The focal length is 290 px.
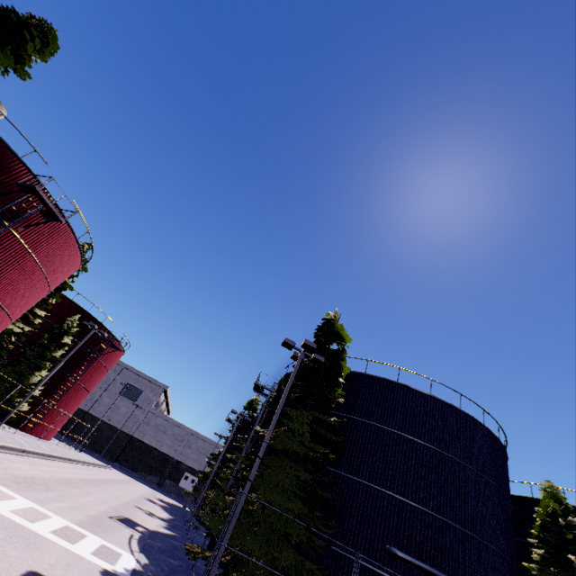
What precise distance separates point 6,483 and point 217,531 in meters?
8.38

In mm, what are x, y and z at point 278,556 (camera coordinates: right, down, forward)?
(-354, 10071, 10797)

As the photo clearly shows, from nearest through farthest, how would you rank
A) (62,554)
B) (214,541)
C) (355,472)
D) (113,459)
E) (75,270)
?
(62,554) → (355,472) → (214,541) → (75,270) → (113,459)

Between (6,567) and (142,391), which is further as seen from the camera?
(142,391)

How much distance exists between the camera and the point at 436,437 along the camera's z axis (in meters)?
16.7

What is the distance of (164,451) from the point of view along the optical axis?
57250 millimetres

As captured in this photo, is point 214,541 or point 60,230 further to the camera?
point 60,230

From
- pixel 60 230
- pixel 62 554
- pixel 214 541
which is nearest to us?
pixel 62 554

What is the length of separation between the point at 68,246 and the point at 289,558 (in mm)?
23237

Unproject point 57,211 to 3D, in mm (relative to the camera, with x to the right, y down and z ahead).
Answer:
(-13890, -4630, 17328)

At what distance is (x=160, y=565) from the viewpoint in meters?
10.8

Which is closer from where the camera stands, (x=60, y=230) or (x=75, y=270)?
(x=60, y=230)

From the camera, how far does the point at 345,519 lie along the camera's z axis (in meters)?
14.3

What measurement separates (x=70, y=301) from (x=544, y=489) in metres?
47.1

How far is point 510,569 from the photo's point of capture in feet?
50.1

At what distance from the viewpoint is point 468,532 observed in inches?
570

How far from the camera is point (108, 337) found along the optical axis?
116 feet

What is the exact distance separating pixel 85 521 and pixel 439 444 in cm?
1764

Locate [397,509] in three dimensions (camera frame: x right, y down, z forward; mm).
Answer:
(5470, 11097, 14406)

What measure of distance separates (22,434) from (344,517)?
3070 cm

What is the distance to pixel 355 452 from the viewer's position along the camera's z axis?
1631 cm

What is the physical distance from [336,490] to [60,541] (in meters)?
11.9

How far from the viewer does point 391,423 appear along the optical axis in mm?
17078
